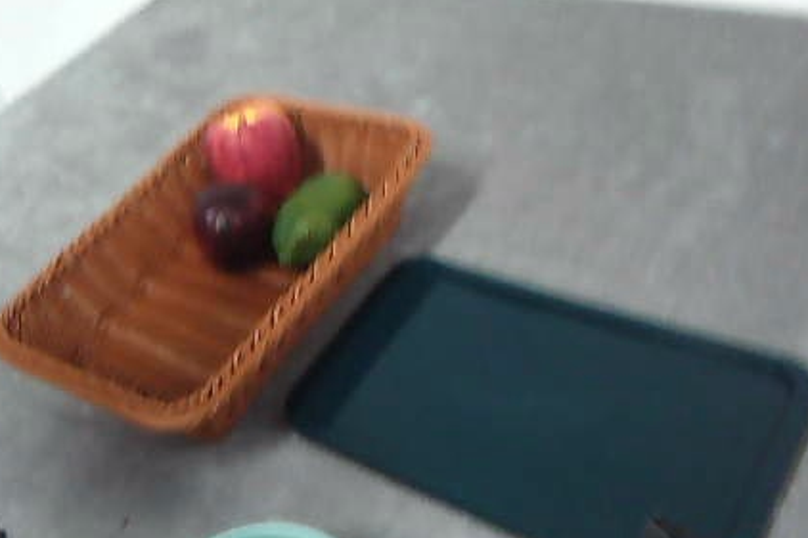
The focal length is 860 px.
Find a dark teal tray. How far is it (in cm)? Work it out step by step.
Pixel: (569, 422)
Endpoints: (318, 361), (779, 491)
Apparent span = sqrt((779 - 318)^2 + (491 - 361)^2) = 479 px
Actual span ≈ 26.6 cm
Distance = focal length * actual span / apparent span = 860 * 26.6 / 479 = 47.8 cm
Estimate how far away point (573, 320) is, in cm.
52.9
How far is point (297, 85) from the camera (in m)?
0.79
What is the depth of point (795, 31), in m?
0.68
